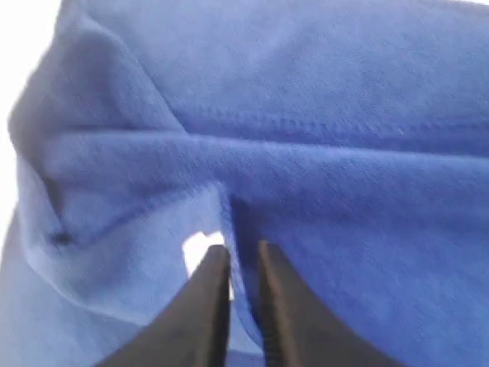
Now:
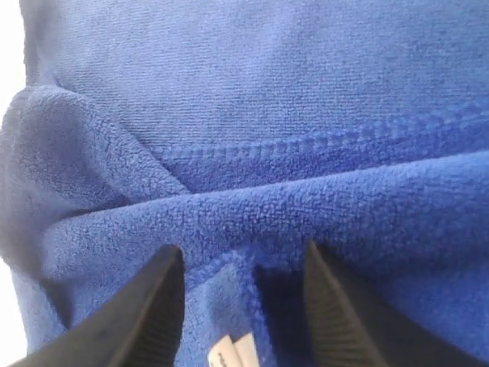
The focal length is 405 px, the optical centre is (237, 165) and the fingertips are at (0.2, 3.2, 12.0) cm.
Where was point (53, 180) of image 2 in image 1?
[77, 97]
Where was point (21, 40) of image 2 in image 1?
out of view
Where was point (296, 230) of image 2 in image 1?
[264, 175]
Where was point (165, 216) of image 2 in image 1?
[170, 146]
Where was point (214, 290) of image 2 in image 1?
[196, 204]
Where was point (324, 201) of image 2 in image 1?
[287, 161]
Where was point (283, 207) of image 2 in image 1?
[259, 159]
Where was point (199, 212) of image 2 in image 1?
[197, 151]
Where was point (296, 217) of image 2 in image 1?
[267, 167]
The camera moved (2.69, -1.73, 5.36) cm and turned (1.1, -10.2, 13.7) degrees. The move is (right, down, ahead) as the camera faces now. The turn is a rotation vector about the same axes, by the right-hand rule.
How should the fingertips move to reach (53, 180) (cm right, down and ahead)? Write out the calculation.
Match in image 1: (77, 97)
Lens distortion: small
Corrected for the turn = (77, 97) rotated by (-1.1, 10.2, -13.7) degrees = (146, 138)
Shift in x = 146 - 53 = 93 px
Pixels from centre = 146 - 237 = -91 px
Depth = (focal length * move right - pixels from centre * move ahead) / shift = (405 * 2.69 - (-91) * 5.36) / 93 = (1089.45 - (-487.76)) / 93 = 1577.21 / 93 = 17.0 cm
Right of the camera = (x - centre x) * depth / focal length = (53 - 237) * 17.0 / 405 = -7.7 cm
Down from the camera = (y - centre y) * depth / focal length = (180 - 165) * 17.0 / 405 = 0.6 cm
From the fingertips = (right, down, depth) - fingertips = (-7.7, 0.6, 17.0) - (0.2, 3.2, 12.0) = (-7.9, -2.6, 5.0) cm
Between the fingers? no
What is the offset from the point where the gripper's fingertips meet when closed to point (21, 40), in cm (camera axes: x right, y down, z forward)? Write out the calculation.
Match in image 1: out of view, so can't triangulate
Depth by eye ≈ 20.5 cm
Right of the camera ≈ -10.7 cm
Down from the camera ≈ -6.2 cm
From the fingertips = (right, down, depth) - fingertips = (-10.7, -6.2, 20.5) - (0.2, 3.2, 12.0) = (-10.9, -9.4, 8.5) cm
Between the fingers? no
